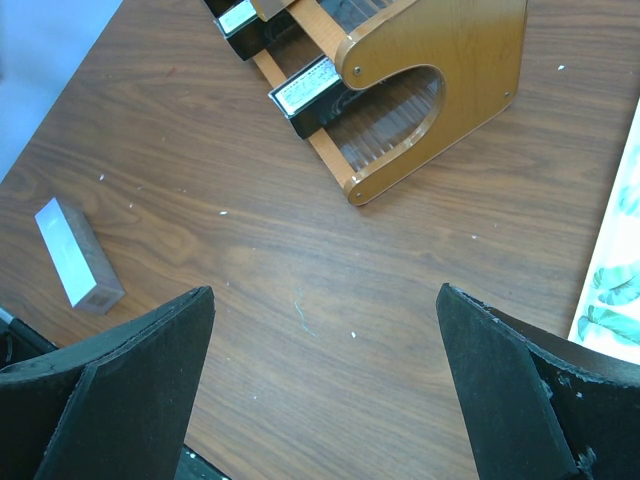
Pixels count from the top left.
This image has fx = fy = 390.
(1) The surface at column 212, row 416: more than 190 millimeters from the lens or not? Yes or no?
Solution: Yes.
(2) i need the depth for the surface at column 387, row 324
Answer in mm.
Solution: 351 millimeters.
(3) Looking at this photo, what's the depth of the surface at column 319, row 126, in mm?
Solution: 420 millimeters.
(4) Checking: how far is the surface at column 562, row 23 from my camera right now, in mm?
Solution: 395 millimeters.
(5) what depth is the surface at column 475, row 16 at
Answer in mm.
Solution: 272 millimeters.
(6) What's the range from the camera to the surface at column 258, row 221, in mm?
Solution: 437 millimeters.
(7) Please compute the straight-line distance between the surface at column 562, row 23 and the surface at column 475, row 16. Answer in mm.
Solution: 195 millimeters.
(8) Guess how far the surface at column 515, row 461 is from the lens. Answer in mm.
Solution: 87 millimeters.
